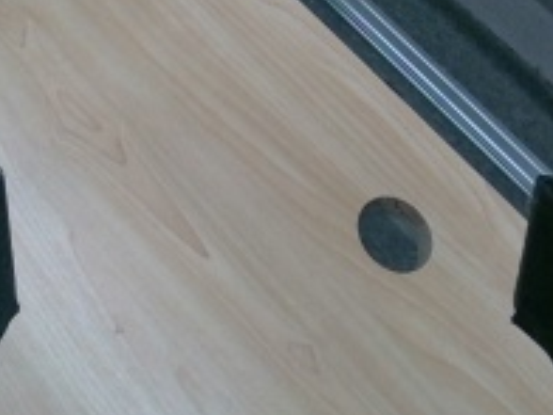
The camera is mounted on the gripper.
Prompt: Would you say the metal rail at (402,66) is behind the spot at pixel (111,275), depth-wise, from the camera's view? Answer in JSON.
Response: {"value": true}

